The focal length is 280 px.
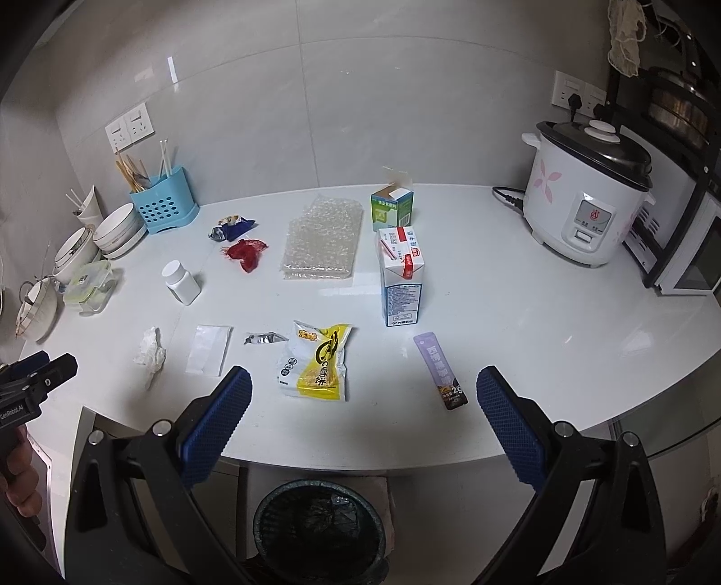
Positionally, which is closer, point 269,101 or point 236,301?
point 236,301

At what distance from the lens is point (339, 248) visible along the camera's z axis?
0.43 metres

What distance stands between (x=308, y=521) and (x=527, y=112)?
117.7cm

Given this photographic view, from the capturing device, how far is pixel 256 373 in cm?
31.6

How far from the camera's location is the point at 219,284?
0.42m

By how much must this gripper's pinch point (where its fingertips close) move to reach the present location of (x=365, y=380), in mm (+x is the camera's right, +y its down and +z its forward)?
(-4, 63, 180)

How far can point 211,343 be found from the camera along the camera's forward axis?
345mm

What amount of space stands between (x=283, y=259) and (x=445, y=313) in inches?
9.92

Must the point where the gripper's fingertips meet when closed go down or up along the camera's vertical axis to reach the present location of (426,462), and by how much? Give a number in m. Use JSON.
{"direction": "down", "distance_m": 0.137}

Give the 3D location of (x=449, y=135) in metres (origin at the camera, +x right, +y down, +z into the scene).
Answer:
(0.170, -0.331, 0.496)

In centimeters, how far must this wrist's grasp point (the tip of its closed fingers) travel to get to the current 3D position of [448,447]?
19.4

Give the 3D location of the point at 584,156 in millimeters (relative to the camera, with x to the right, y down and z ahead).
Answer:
(316, -200, 275)

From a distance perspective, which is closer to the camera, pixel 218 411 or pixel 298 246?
pixel 218 411

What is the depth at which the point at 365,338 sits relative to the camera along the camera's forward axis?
345mm

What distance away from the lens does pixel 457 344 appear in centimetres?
33.2

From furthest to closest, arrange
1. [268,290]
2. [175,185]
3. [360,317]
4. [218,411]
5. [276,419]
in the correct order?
[175,185]
[268,290]
[360,317]
[276,419]
[218,411]

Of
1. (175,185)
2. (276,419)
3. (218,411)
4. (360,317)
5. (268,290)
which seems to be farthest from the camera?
(175,185)

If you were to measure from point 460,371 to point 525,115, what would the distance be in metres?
0.54

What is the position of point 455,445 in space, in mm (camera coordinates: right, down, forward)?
(93, 161, 252)

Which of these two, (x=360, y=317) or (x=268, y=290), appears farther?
(x=268, y=290)

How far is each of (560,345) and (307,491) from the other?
24.56 inches

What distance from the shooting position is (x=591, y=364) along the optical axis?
288 mm

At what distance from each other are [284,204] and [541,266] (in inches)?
20.74

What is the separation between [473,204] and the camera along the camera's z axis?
1.755 feet

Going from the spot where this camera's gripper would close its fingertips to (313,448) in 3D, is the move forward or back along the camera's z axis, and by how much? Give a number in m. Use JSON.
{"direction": "forward", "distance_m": 0.128}

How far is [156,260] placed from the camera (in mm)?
482

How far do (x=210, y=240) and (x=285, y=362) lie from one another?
358 millimetres
